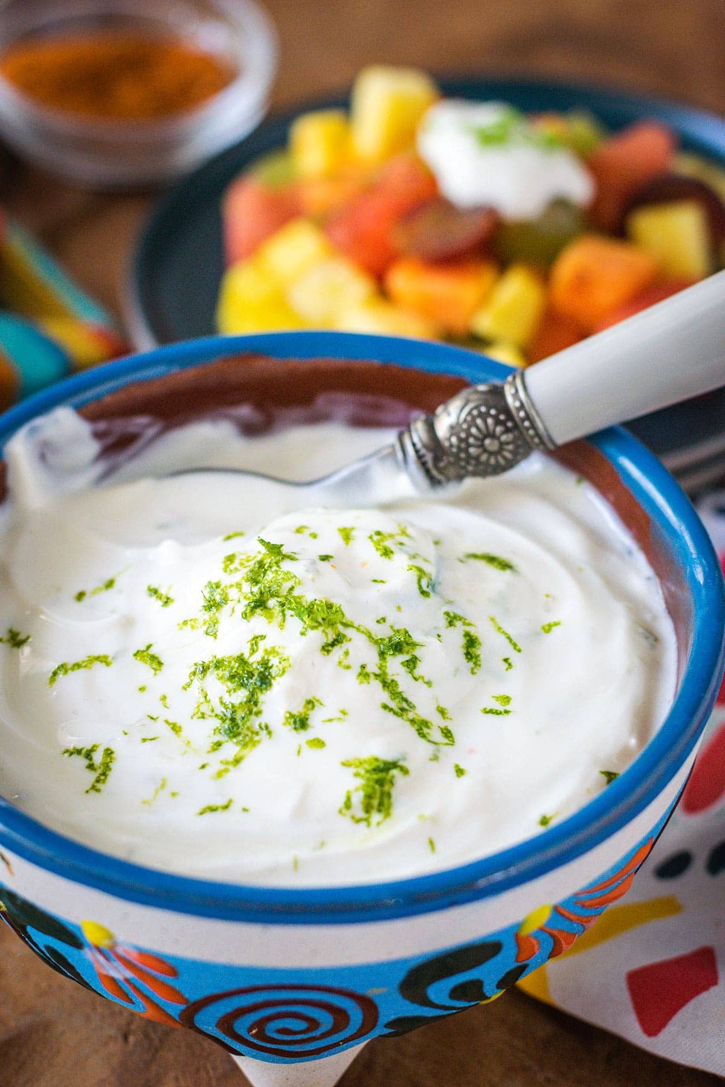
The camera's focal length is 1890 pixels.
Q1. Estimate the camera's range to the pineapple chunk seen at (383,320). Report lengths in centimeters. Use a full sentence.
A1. From the lens, the pineapple chunk seen at (383,320) is about 40.9 centimeters away.

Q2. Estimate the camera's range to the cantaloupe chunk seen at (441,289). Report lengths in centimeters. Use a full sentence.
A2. From the lens, the cantaloupe chunk seen at (441,289) is about 40.7 centimeters away.

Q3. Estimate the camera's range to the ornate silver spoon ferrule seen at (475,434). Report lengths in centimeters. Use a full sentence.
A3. From the lens, the ornate silver spoon ferrule seen at (475,434) is about 29.9 centimeters away.

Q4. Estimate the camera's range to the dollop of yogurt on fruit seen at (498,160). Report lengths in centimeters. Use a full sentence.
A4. From the lens, the dollop of yogurt on fruit seen at (498,160) is about 41.9 centimeters away.

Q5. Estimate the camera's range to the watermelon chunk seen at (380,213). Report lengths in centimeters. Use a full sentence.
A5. From the lens, the watermelon chunk seen at (380,213) is about 42.3 centimeters away.

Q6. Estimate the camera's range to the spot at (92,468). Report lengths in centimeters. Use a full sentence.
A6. From the lens, the spot at (92,468) is about 31.3 centimeters away.

